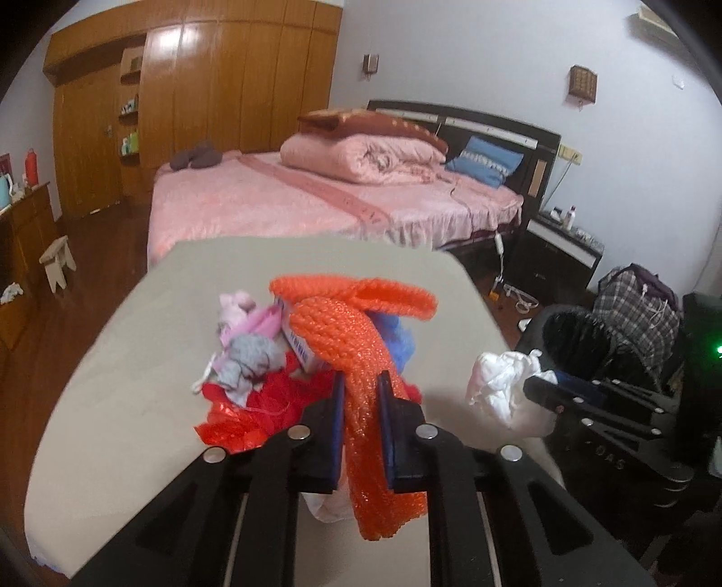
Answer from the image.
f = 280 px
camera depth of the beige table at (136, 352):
239 millimetres.
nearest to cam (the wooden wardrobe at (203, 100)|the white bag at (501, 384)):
The white bag.
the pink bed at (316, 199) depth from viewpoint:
884 millimetres.
